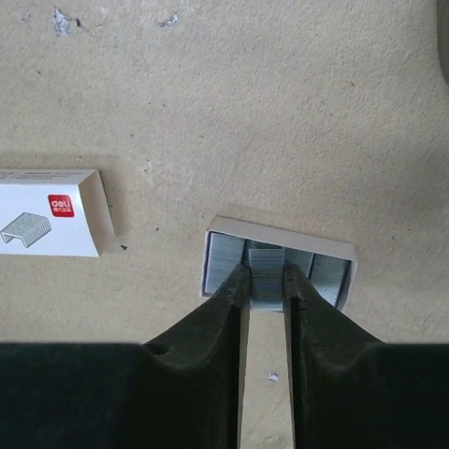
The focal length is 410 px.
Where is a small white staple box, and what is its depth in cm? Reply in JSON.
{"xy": [21, 213], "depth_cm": 14.5}
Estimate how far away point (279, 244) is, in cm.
14.8
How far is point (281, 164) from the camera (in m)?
0.14
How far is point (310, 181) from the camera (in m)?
0.15
